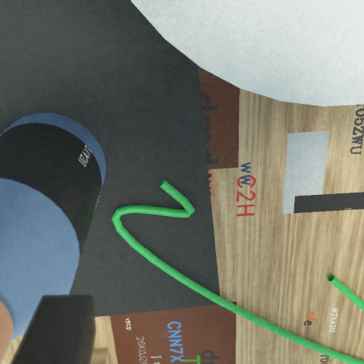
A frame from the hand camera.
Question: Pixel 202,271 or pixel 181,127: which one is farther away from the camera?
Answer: The farther one is pixel 202,271.

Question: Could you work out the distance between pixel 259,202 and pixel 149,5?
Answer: Close to 10.9 centimetres.

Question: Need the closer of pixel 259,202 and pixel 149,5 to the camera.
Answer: It looks like pixel 149,5 is nearer.

